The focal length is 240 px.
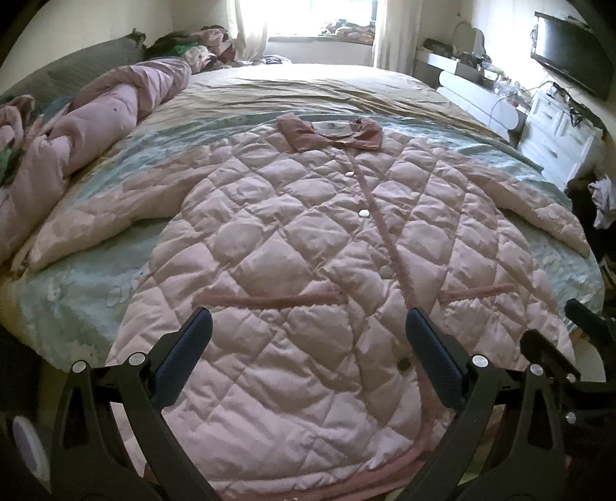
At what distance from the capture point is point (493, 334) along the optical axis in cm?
18.5

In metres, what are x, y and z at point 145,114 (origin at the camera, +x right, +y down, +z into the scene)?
(-0.703, -0.571, 0.735)

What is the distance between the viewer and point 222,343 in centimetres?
17.6

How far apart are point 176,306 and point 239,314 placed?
63 millimetres

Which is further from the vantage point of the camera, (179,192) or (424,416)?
(179,192)

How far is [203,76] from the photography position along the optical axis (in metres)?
1.225

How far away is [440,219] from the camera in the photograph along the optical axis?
30.1 cm

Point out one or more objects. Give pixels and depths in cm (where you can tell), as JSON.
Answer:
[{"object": "large pink quilted coat", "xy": [308, 247], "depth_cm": 25.7}, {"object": "rolled pink quilt", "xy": [89, 131]}]

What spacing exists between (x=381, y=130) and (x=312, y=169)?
0.773 ft

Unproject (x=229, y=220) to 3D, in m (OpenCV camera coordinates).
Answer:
(-0.099, -0.032, 0.289)

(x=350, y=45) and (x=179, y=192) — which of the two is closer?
(x=179, y=192)

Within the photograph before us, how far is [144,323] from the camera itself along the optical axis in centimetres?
16.7

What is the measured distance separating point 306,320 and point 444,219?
0.804ft

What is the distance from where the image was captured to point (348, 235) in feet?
0.905

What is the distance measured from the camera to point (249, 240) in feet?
0.858

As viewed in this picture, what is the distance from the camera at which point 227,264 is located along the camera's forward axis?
0.238 meters

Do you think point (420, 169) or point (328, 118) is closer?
point (420, 169)

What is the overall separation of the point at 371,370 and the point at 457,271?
155 millimetres
